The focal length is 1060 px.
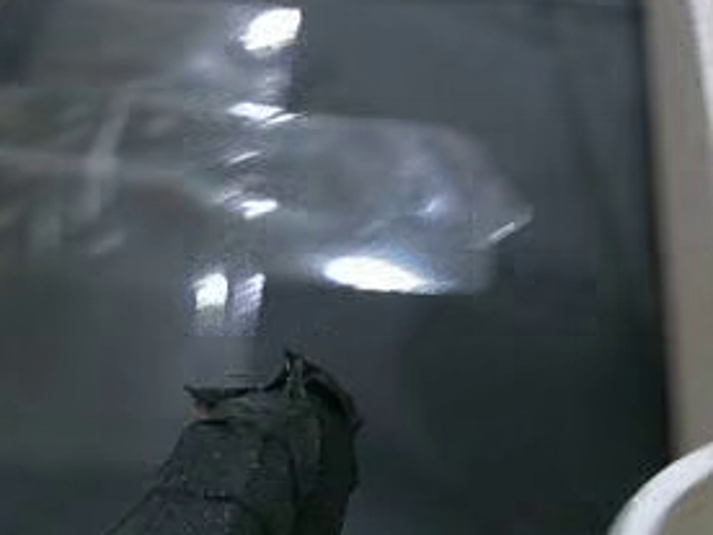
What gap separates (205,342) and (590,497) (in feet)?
0.226

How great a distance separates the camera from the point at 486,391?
0.175 metres

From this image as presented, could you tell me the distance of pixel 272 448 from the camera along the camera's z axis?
0.083 metres

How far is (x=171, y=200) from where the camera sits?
206mm

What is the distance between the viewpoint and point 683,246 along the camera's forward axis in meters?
0.193

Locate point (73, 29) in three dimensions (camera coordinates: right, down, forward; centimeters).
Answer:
(-6.3, -5.4, 25.0)

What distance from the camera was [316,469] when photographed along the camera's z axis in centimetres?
8.8

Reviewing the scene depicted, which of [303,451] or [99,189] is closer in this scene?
[303,451]

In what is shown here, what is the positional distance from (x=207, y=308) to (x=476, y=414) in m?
0.050

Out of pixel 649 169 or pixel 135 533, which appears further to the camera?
pixel 649 169

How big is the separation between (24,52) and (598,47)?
13.5 cm

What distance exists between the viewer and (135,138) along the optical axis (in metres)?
0.219

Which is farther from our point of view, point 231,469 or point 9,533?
point 9,533

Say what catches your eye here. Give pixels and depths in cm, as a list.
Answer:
- glossy black plastic sheet (205,164): 21.5 cm

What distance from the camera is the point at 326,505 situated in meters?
0.090

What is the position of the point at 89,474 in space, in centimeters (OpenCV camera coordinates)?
(-3.9, 3.0, 15.9)

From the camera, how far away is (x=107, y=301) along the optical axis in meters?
0.186

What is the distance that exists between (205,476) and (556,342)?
11.6 centimetres
